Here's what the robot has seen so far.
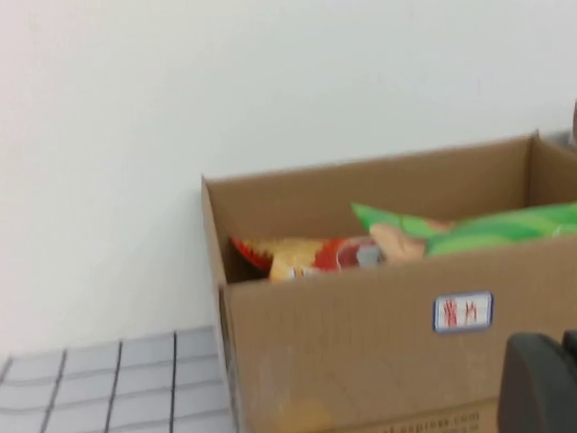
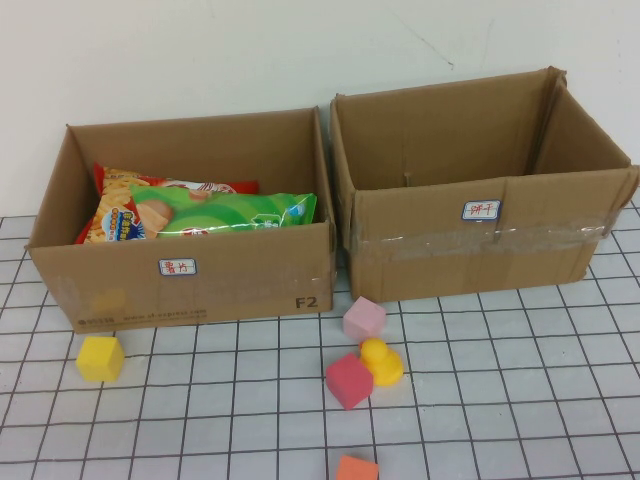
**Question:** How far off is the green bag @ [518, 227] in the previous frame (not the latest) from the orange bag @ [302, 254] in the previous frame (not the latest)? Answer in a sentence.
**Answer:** As the crow flies, the orange bag @ [302, 254] in the previous frame (not the latest) to the green bag @ [518, 227] in the previous frame (not the latest) is 6.2in.

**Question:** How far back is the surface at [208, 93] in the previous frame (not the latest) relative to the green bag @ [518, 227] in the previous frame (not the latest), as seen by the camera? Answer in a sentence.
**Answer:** The range offset of the surface at [208, 93] in the previous frame (not the latest) beyond the green bag @ [518, 227] in the previous frame (not the latest) is 4.1in.

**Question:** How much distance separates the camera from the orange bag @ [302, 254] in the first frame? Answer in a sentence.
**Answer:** The range from the camera to the orange bag @ [302, 254] in the first frame is 19.7in.

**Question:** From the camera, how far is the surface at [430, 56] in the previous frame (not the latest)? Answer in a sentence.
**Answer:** The camera sees the surface at [430, 56] in the previous frame (not the latest) at a depth of 22.2in.

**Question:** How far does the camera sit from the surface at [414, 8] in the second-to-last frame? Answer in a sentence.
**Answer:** The camera's distance to the surface at [414, 8] in the second-to-last frame comes out to 21.5in.

